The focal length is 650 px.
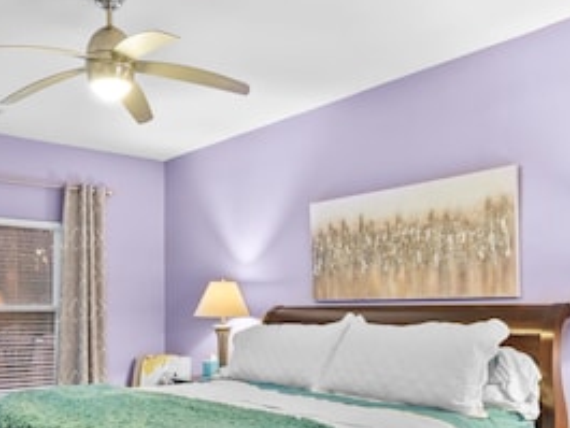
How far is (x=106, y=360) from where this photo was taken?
5277 mm

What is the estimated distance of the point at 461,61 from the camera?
3.84 meters

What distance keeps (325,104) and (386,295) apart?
1384mm

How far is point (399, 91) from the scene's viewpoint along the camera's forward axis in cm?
414

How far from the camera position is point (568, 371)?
3214 millimetres

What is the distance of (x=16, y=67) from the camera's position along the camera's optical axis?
145 inches

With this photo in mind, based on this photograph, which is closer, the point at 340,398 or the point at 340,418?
the point at 340,418

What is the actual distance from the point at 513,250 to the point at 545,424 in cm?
89

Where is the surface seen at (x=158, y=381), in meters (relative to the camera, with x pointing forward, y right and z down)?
(4.69, -0.95, 1.26)

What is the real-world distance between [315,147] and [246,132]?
0.76 metres

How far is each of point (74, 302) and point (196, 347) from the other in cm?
109

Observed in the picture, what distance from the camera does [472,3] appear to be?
10.4ft

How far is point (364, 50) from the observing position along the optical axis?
12.1 feet

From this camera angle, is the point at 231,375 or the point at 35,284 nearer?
the point at 231,375

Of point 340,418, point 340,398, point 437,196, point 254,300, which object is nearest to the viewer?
point 340,418

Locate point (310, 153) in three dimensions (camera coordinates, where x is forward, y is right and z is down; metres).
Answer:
(4.67, 0.16, -0.39)

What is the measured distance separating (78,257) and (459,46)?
3.22 meters

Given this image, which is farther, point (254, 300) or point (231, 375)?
point (254, 300)

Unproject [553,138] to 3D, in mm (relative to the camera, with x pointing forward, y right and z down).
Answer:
(3432, 1291, -340)

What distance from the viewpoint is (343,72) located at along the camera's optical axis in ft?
13.1

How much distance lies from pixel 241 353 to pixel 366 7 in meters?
2.00

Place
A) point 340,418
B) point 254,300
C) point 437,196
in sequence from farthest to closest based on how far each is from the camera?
point 254,300
point 437,196
point 340,418

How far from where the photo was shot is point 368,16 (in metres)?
3.26
